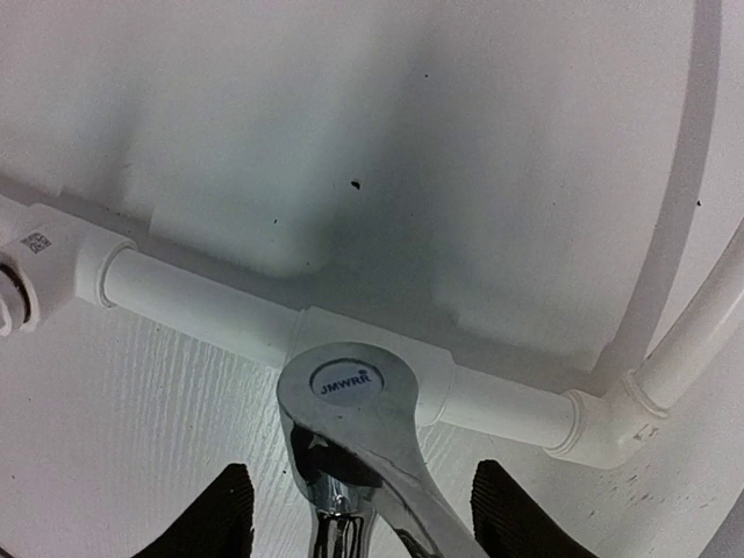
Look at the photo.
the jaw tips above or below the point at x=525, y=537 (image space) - Above.
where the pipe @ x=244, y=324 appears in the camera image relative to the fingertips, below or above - Above.
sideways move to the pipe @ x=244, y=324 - Left by 0.048 m.
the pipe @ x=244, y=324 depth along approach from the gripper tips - 0.066 m.
